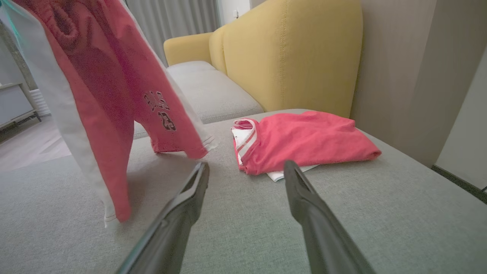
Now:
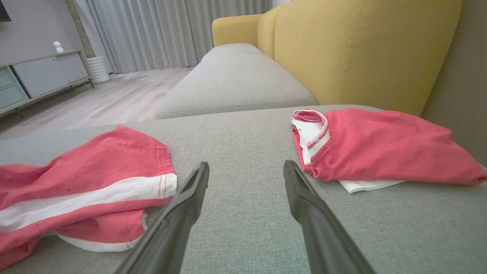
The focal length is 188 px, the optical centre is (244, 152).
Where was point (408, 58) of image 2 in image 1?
[328, 65]
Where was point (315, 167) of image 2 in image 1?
[246, 165]
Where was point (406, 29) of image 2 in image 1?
[322, 41]
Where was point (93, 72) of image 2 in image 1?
[38, 104]
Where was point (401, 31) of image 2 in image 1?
[318, 44]
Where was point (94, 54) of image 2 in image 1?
[36, 86]
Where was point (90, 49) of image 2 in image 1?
[32, 80]
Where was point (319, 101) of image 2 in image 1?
[265, 109]
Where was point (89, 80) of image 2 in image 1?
[34, 113]
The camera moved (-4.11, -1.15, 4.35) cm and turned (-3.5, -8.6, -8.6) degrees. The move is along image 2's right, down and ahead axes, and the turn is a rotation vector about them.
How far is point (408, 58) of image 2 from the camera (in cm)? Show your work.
Same point in image 1: (328, 65)
Lens distortion: too large to triangulate
Estimated depth ≈ 47.1 cm
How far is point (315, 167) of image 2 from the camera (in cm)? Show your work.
Same point in image 1: (246, 165)
Lens distortion: small
Without the rotation = (246, 165) rotated by (3.5, 8.6, 8.6) degrees = (273, 156)
Parallax in x = 273 - 315 = -42 px
Pixels from centre = 273 - 244 = 29 px
Depth = (focal length × move right - pixels from centre × move ahead) / parallax = (188 × (-4.11) - 29 × 4.35) / (-42) = (-772.68 - 126.15) / (-42) = -898.83 / (-42) = 21.4 cm
